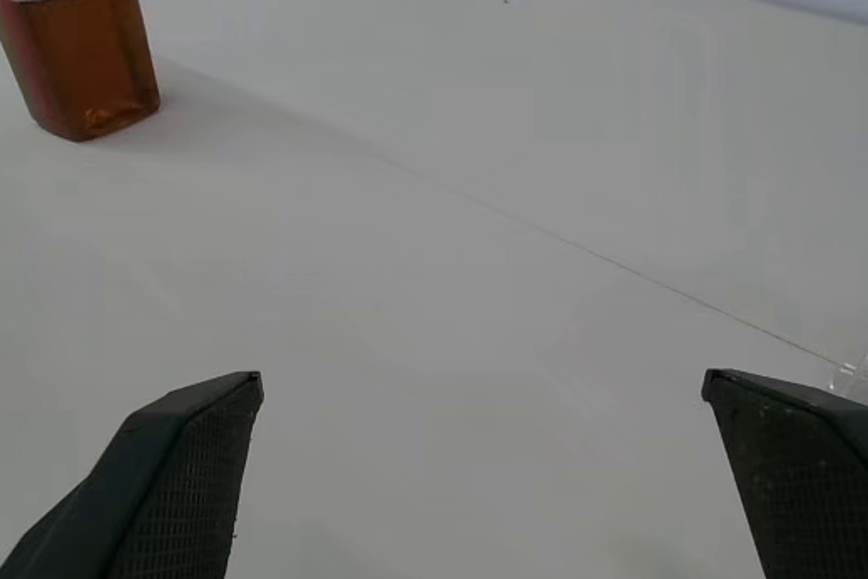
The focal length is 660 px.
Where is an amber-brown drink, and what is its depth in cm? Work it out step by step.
Location: (79, 54)
Edge pixels: (13, 71), (145, 41)
Span in pixels = √((145 - 13)² + (71 - 41)²) = 135 px
Real span ≈ 6.0 cm
Distance = focal length × real span / span in pixels = 660 × 6.0 / 135 = 29.3 cm
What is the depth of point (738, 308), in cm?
22.3
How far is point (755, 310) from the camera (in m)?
0.222
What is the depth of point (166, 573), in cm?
6.6
